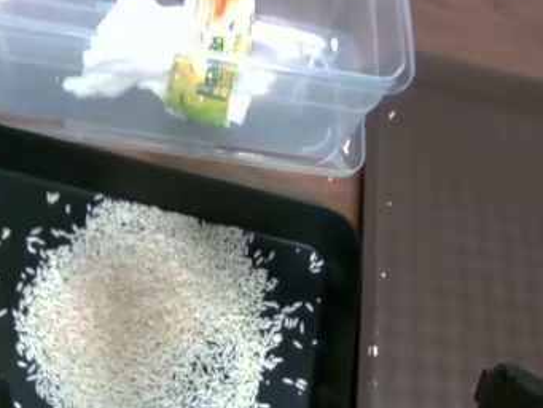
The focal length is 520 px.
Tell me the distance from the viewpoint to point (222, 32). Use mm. 344
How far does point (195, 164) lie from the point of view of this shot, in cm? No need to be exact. 37
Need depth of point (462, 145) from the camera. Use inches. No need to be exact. 17
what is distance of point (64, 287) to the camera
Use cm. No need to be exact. 31
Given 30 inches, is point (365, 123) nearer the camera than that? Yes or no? Yes.
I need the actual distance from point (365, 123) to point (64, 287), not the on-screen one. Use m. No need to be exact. 0.25
